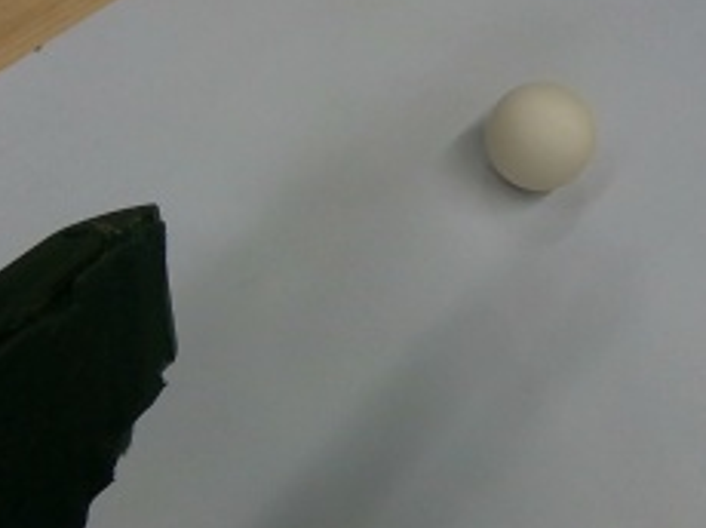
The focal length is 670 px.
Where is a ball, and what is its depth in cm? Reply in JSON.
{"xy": [538, 136], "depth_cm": 23.2}
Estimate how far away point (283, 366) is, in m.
0.22
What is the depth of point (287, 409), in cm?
21.6
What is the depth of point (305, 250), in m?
0.24
